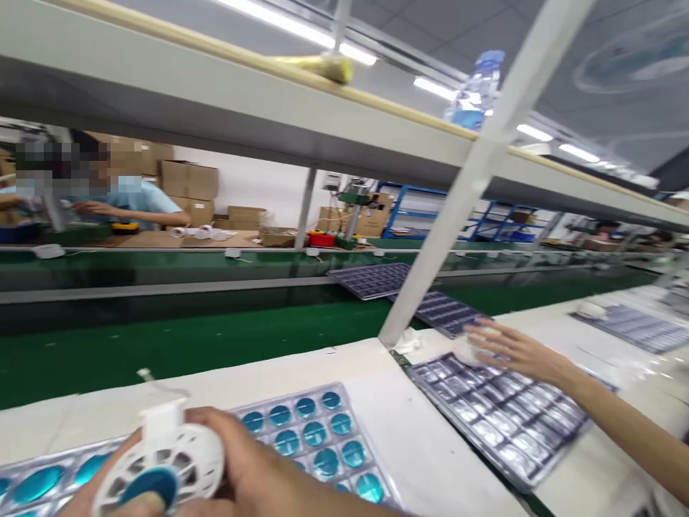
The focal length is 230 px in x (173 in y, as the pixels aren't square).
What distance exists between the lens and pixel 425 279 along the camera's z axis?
0.394 meters

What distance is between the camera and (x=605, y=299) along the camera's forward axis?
107.2cm

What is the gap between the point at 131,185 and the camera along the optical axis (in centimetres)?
104.7

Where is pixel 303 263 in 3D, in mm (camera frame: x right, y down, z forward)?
(-202, 33, 1099)

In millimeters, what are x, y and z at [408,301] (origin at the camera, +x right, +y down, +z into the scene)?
(115, 104, 419)

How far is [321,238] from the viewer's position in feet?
3.518

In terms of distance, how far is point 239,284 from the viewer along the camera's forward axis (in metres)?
0.610

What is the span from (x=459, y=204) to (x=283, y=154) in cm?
70.9

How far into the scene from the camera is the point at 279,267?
43.10 inches

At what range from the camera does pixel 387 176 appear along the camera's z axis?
34.64 inches

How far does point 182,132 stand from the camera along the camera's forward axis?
28.48 inches

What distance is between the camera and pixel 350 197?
42.52 inches

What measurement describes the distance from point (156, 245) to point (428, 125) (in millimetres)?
1022

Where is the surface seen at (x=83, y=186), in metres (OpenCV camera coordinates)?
(-1.065, -0.388, 0.857)
